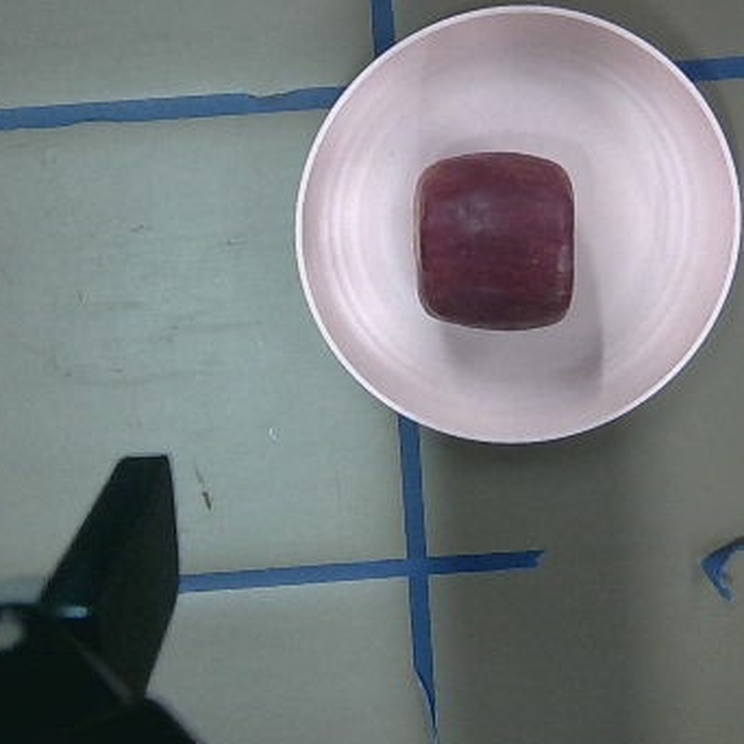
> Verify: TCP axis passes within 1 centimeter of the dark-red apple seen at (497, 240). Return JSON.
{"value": false}
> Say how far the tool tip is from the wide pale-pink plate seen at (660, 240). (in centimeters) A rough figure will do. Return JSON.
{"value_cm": 33}
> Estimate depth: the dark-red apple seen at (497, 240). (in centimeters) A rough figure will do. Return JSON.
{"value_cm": 39}
